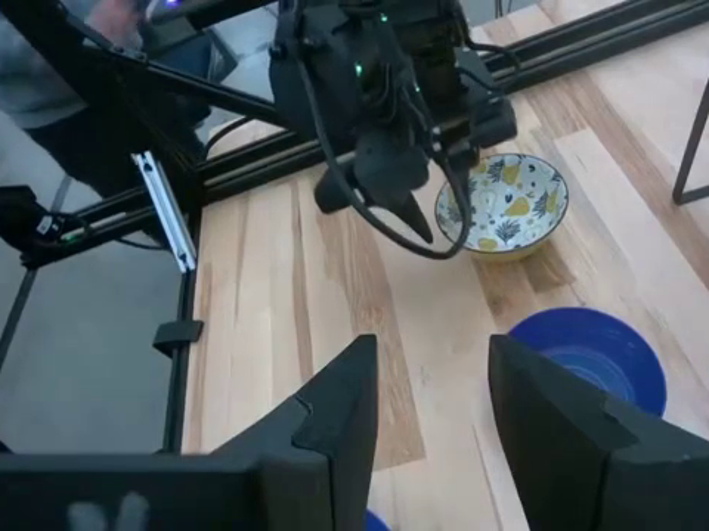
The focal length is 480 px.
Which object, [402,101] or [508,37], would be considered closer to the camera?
[402,101]

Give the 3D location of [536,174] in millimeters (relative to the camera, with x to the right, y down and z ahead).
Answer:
(177, -88, 454)

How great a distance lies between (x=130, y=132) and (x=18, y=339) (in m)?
1.944

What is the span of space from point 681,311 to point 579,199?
0.149 metres

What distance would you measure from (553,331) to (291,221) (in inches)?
13.62

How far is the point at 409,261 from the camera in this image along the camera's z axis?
50.4 centimetres

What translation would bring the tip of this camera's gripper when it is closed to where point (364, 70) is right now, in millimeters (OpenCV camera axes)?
(-12, -138, 183)

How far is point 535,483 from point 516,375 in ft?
0.059

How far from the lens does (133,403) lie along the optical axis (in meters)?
1.670

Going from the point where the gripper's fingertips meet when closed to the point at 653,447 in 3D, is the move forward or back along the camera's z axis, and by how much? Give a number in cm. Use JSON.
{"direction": "back", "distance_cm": 5.2}

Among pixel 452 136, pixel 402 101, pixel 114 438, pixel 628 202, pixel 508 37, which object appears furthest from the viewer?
pixel 114 438

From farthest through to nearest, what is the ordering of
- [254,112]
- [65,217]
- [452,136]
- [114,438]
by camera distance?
[114,438]
[65,217]
[254,112]
[452,136]

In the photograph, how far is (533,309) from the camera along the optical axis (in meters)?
0.423

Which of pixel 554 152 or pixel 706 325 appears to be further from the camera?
pixel 554 152

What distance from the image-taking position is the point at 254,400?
1.548ft

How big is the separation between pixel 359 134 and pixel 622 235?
27.7cm

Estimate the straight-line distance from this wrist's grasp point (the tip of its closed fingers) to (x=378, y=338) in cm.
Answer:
35.9

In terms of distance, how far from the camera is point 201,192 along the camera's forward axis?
68.0cm

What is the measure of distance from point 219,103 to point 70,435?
157.9 centimetres

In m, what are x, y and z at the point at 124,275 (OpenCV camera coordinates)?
(-0.965, 0.041, 2.089)

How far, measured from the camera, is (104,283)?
2103mm

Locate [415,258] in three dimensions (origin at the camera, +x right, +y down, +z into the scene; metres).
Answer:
(0.065, -0.007, 0.504)

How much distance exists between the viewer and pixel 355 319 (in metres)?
0.485

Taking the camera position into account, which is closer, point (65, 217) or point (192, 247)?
point (192, 247)

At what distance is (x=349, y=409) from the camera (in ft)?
0.230

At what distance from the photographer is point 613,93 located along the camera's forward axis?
54.0 centimetres

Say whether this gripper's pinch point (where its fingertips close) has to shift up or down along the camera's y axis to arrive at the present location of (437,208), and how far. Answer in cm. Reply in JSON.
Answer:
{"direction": "up", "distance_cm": 7.5}
